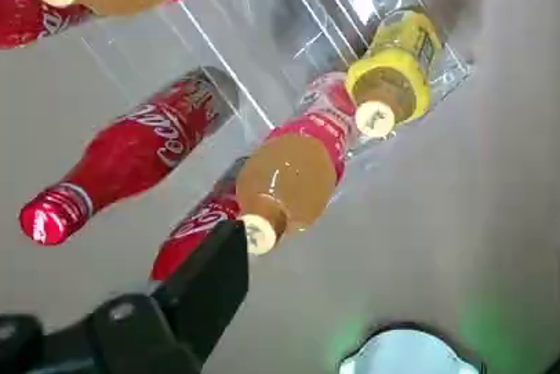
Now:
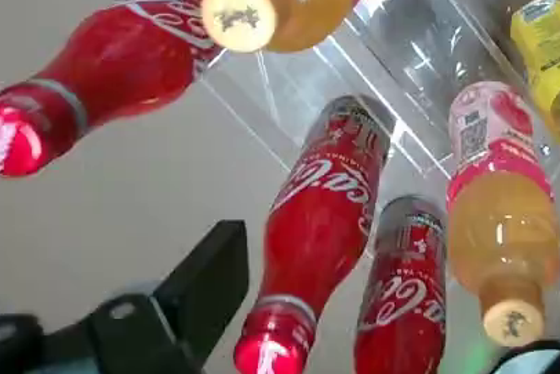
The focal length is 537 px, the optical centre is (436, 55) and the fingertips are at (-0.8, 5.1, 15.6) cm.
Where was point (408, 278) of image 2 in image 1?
[216, 210]
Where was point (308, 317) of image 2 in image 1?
[86, 204]
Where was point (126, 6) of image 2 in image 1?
out of view
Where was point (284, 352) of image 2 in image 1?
[57, 221]
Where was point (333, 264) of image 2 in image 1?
[127, 174]
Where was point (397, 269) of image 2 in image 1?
[211, 203]
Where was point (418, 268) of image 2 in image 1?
[228, 205]
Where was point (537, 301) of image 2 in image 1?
[279, 224]
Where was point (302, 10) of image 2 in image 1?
out of view
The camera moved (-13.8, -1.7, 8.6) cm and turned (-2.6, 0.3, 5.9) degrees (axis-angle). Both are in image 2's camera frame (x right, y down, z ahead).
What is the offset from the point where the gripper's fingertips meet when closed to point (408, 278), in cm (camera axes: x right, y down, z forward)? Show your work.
In image 1: (216, 210)
Lens distortion: small
Without the rotation = (216, 210) rotated by (2.6, -0.3, -5.9) degrees = (231, 206)
Parallax in x = 231 − 408 = -177 px
Pixels from centre = 231 − 436 = -205 px
Depth = (focal length × move right − pixels from centre × move ahead) ÷ parallax = (537 × (-13.8) − (-205) × 8.6) ÷ (-177) = (-7410.6 − (-1763)) ÷ (-177) = -5647.6 ÷ (-177) = 31.9 cm
Right of the camera = (x − centre x) × depth ÷ focal length = (408 − 436) × 31.9 ÷ 537 = -1.7 cm
Down from the camera = (y − centre y) × depth ÷ focal length = (278 − 55) × 31.9 ÷ 537 = 13.2 cm
Offset = (right, down, depth) − fingertips = (-1.7, 13.2, 31.9) − (-0.8, 5.1, 15.6) = (-0.9, 8.1, 16.3) cm
Is that point where the fingertips would close? no
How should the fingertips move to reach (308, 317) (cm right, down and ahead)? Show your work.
In image 1: (86, 204)
Lens distortion: small
Without the rotation = (86, 204) rotated by (2.6, -0.3, -5.9) degrees = (102, 213)
Parallax in x = 102 − 308 = -206 px
Pixels from centre = 102 − 436 = -334 px
Depth = (focal length × move right − pixels from centre × move ahead) ÷ parallax = (537 × (-13.8) − (-334) × 8.6) ÷ (-206) = (-7410.6 − (-2872.4)) ÷ (-206) = -4538.2 ÷ (-206) = 22.0 cm
Right of the camera = (x − centre x) × depth ÷ focal length = (308 − 436) × 22.0 ÷ 537 = -5.2 cm
Down from the camera = (y − centre y) × depth ÷ focal length = (317 − 55) × 22.0 ÷ 537 = 10.7 cm
Offset = (right, down, depth) − fingertips = (-5.2, 10.7, 22.0) − (-0.8, 5.1, 15.6) = (-4.4, 5.6, 6.4) cm
Is that point where the fingertips would close? no
